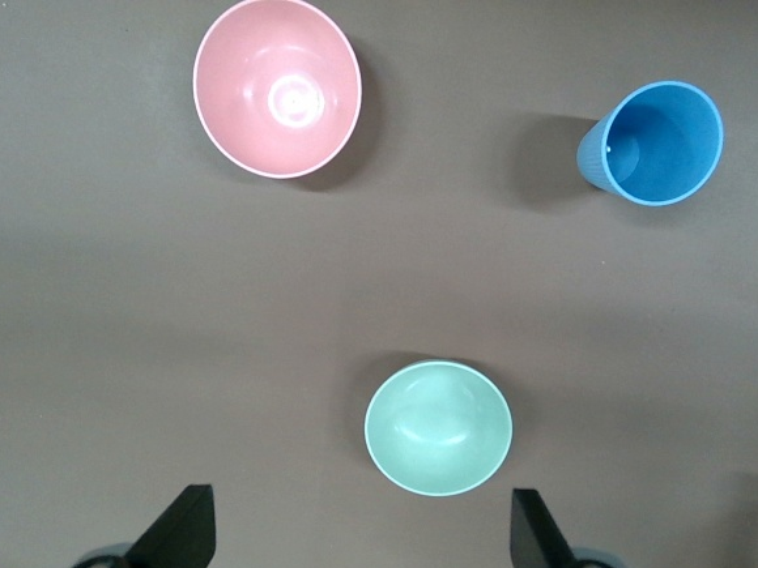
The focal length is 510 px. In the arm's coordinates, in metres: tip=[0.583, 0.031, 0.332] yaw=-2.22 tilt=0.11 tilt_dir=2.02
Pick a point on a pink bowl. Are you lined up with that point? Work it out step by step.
Pink bowl: at (277, 86)
Where the gripper would land: (402, 303)
Offset right in the picture ≈ -0.106 m
Offset up in the picture ≈ 0.198 m
Picture right, in the arm's axes = (cos(yaw), sin(yaw)) = (cos(-2.22), sin(-2.22)) = (-0.605, -0.797)
Picture up, in the arm's axes = (-sin(yaw), cos(yaw)) = (0.797, -0.605)
Move = offset right × picture right + offset up × picture up = -0.106 × (-0.605, -0.797) + 0.198 × (0.797, -0.605) = (0.222, -0.035) m
New position = tip + move = (0.583, 0.031) + (0.222, -0.035) = (0.805, -0.004) m
Distance to move = √(0.222² + (-0.035)²) = 0.225 m
Lined up (within 0.02 m)? 0.225 ≥ 0.02, so no
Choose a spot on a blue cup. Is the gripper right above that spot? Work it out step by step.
Blue cup: at (652, 145)
Where the gripper would land: (402, 303)
Offset right in the picture ≈ 0.214 m
Offset up in the picture ≈ 0.141 m
Picture right, in the arm's axes = (cos(yaw), sin(yaw)) = (cos(-2.22), sin(-2.22)) = (-0.605, -0.797)
Picture up, in the arm's axes = (-sin(yaw), cos(yaw)) = (0.797, -0.605)
Move = offset right × picture right + offset up × picture up = 0.214 × (-0.605, -0.797) + 0.141 × (0.797, -0.605) = (-0.017, -0.256) m
New position = tip + move = (0.583, 0.031) + (-0.017, -0.256) = (0.566, -0.225) m
Distance to move = √((-0.017)² + (-0.256)²) = 0.257 m
Lined up (within 0.02 m)? 0.257 ≥ 0.02, so no
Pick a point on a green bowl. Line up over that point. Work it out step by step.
Green bowl: at (438, 428)
Where the gripper would land: (402, 303)
Offset right in the picture ≈ 0.035 m
Offset up in the picture ≈ -0.129 m
Picture right, in the arm's axes = (cos(yaw), sin(yaw)) = (cos(-2.22), sin(-2.22)) = (-0.605, -0.797)
Picture up, in the arm's axes = (-sin(yaw), cos(yaw)) = (0.797, -0.605)
Move = offset right × picture right + offset up × picture up = 0.035 × (-0.605, -0.797) + (-0.129) × (0.797, -0.605) = (-0.124, 0.050) m
New position = tip + move = (0.583, 0.031) + (-0.124, 0.050) = (0.459, 0.081) m
Distance to move = √((-0.124)² + 0.050²) = 0.134 m
Lined up before the move (within 0.02 m)? 0.134 ≥ 0.02, so no
